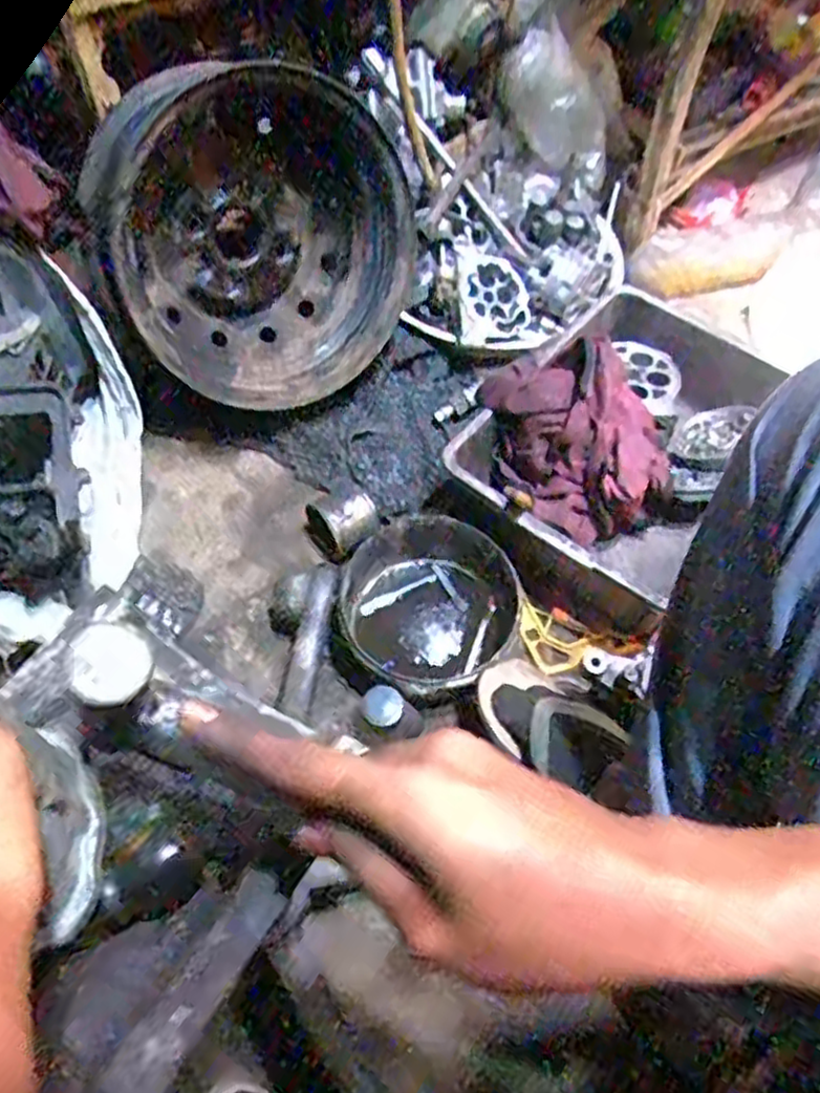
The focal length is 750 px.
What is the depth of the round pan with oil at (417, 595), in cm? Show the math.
Endpoints: (335, 606), (521, 606)
Real size ≈ 20.5 cm
Size in pixels = 521 − 335 = 186 px
Distance = focal length × real size / size in pixels = 750 × 20.5 / 186 = 82.7 cm
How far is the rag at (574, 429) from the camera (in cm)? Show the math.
Endpoints: (514, 364), (585, 546)
Real size ≈ 21.7 cm
Size in pixels = √((585 − 514)² + (546 − 364)²) = 195 px
Distance = focal length × real size / size in pixels = 750 × 21.7 / 195 = 83.5 cm
